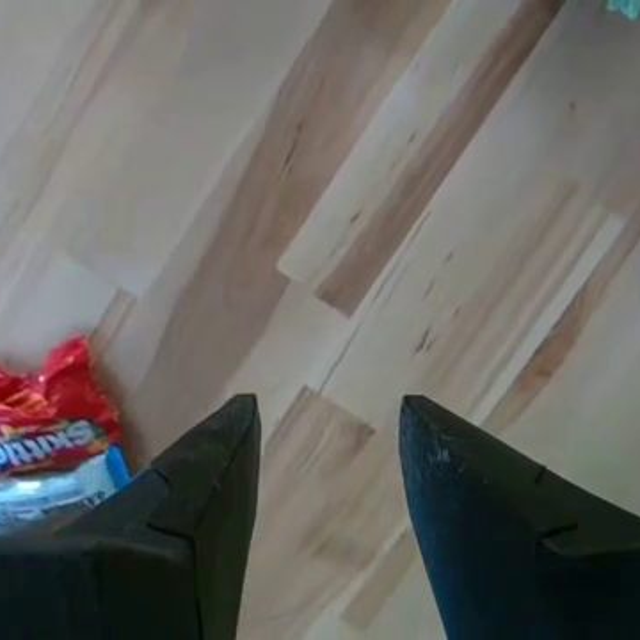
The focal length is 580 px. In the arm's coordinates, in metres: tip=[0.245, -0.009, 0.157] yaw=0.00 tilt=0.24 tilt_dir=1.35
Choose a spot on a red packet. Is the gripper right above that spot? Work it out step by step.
Red packet: pixel (32, 413)
Spot straight below the gripper: (286, 323)
Error right in the picture ≈ -0.115 m
Error up in the picture ≈ -0.036 m
Picture right, in the arm's axes = (cos(yaw), sin(yaw)) = (cos(0.00), sin(0.00)) = (1.000, 0.000)
Picture up, in the arm's axes = (-sin(yaw), cos(yaw)) = (0.000, 1.000)
Move = error right × picture right + error up × picture up = -0.115 × (1.000, 0.000) + (-0.036) × (0.000, 1.000) = (-0.115, -0.036) m
Goal = tip + move = (0.245, -0.009) + (-0.115, -0.036) = (0.130, -0.045) m
Distance to move = √((-0.115)² + (-0.036)²) = 0.121 m
Lined up (within 0.02 m)? 0.121 ≥ 0.02, so no
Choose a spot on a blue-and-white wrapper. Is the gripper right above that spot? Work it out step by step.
Blue-and-white wrapper: pixel (40, 504)
Spot straight below the gripper: (286, 323)
Error right in the picture ≈ -0.116 m
Error up in the picture ≈ -0.081 m
Picture right, in the arm's axes = (cos(yaw), sin(yaw)) = (cos(0.00), sin(0.00)) = (1.000, 0.000)
Picture up, in the arm's axes = (-sin(yaw), cos(yaw)) = (0.000, 1.000)
Move = error right × picture right + error up × picture up = -0.116 × (1.000, 0.000) + (-0.081) × (0.000, 1.000) = (-0.116, -0.081) m
Goal = tip + move = (0.245, -0.009) + (-0.116, -0.081) = (0.129, -0.090) m
Distance to move = √((-0.116)² + (-0.081)²) = 0.141 m
Lined up (within 0.02 m)? 0.141 ≥ 0.02, so no
